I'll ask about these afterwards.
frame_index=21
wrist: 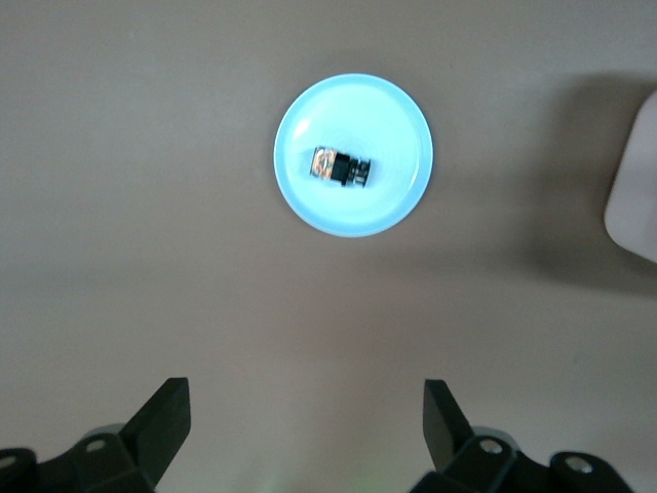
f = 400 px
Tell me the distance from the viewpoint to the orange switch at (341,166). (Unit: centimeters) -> approximately 45.5cm
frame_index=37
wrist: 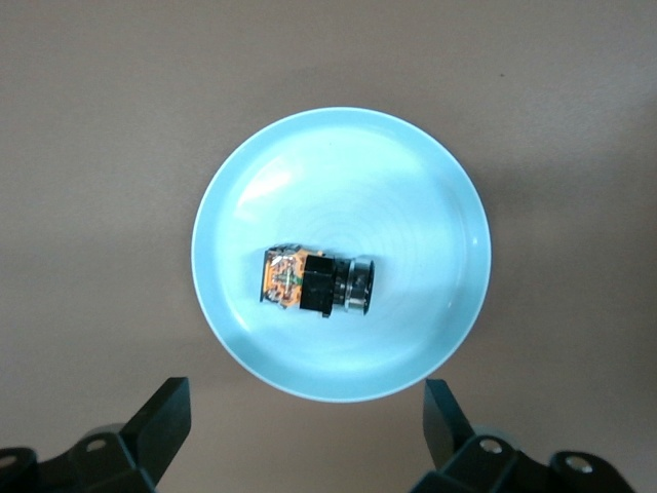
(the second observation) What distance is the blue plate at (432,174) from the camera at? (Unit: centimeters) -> approximately 24.7cm
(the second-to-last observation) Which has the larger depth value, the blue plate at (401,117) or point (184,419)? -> the blue plate at (401,117)
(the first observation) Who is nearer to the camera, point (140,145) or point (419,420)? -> point (140,145)
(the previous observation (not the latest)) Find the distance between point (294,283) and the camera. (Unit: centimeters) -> approximately 53.0cm
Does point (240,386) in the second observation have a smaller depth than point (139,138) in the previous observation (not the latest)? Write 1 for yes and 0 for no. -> 1
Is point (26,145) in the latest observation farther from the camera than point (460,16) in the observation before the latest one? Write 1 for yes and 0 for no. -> 0
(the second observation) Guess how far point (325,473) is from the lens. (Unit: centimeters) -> approximately 29.3cm
